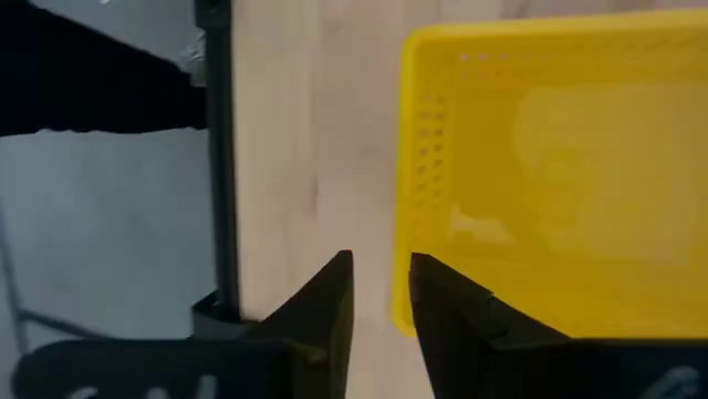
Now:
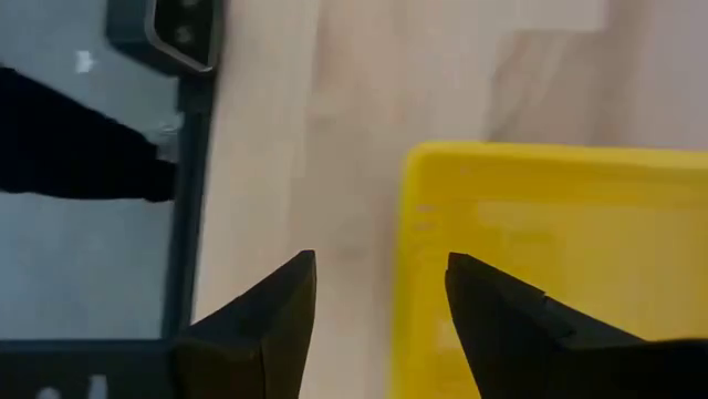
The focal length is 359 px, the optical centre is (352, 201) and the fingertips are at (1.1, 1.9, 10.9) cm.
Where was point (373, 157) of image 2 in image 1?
[386, 54]
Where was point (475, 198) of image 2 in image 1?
[478, 86]
